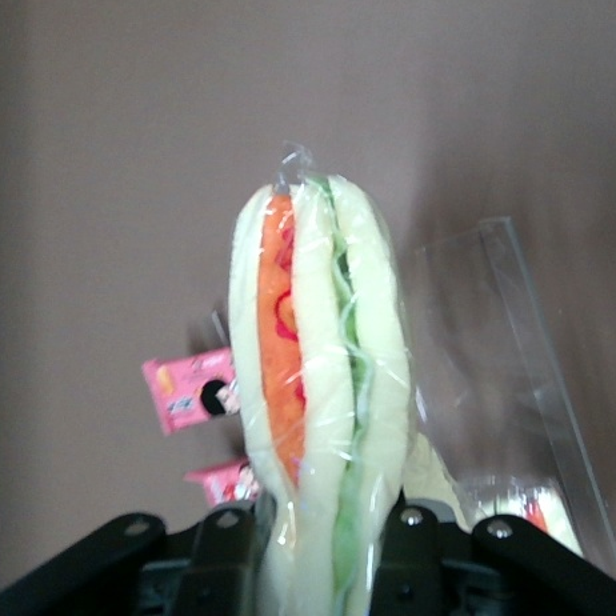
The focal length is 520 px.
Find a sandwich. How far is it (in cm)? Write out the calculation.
Pixel: (315, 312)
Edges: (240, 404), (412, 386)
Size in pixels = sqrt((412 - 240)^2 + (404 - 386)^2) = 173 px
Real size: about 4.4 cm
Distance from the camera = focal length * real size / size in pixels = 520 * 4.4 / 173 = 13.2 cm
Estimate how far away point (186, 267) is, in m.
0.441
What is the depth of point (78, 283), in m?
0.457
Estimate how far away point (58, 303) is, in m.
0.463
